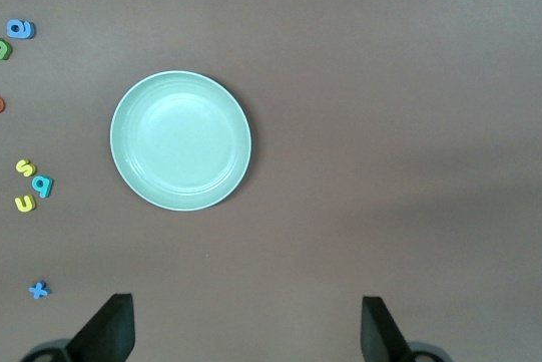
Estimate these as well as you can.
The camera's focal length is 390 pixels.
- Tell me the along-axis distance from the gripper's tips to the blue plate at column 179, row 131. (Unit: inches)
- 16.1 inches
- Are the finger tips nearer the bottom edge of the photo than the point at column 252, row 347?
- no
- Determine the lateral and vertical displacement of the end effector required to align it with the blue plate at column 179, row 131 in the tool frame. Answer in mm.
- left: 126 millimeters, up: 60 millimeters
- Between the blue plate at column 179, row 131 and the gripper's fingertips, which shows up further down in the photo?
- the gripper's fingertips
